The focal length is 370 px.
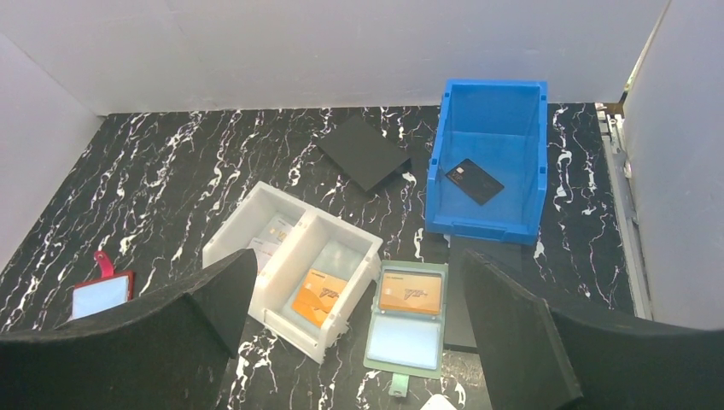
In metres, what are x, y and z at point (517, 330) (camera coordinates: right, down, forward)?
(0.040, 0.032, 0.095)

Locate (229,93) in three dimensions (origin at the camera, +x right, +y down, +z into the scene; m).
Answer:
(-0.293, -0.253, 0.810)

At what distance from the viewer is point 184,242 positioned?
0.68 metres

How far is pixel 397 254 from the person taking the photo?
1.917 ft

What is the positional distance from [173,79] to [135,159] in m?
0.20

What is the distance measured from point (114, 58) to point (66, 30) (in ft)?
0.30

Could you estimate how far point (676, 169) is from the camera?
465mm

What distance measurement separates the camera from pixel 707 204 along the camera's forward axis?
40.2 centimetres

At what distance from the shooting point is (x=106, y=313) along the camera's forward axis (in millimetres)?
81

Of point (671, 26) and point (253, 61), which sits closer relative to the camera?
point (671, 26)

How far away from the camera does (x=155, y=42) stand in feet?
2.37

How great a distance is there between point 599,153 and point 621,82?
0.14 m

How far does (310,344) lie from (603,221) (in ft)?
1.52

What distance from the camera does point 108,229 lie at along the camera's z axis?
0.73 metres

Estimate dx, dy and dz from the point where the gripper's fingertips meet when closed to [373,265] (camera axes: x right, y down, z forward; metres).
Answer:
(0.017, 0.061, 0.377)

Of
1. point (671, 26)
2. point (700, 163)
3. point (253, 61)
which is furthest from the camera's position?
point (253, 61)

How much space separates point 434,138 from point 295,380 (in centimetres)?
46.9

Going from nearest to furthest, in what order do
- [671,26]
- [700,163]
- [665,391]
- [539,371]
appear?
[665,391], [539,371], [700,163], [671,26]

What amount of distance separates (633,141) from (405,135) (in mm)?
375

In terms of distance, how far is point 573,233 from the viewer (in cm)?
54.7

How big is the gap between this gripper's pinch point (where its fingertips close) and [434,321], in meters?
0.40

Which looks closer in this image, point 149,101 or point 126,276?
point 126,276

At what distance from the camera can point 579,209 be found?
566mm

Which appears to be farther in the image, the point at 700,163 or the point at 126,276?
the point at 126,276

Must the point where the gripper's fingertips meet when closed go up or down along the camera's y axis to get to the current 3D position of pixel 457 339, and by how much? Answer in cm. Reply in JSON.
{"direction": "down", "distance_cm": 15.1}

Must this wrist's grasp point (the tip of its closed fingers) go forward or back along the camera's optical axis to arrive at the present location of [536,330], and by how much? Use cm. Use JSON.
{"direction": "back", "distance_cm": 6.4}

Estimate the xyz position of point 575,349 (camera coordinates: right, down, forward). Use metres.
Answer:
(0.041, 0.027, 0.070)
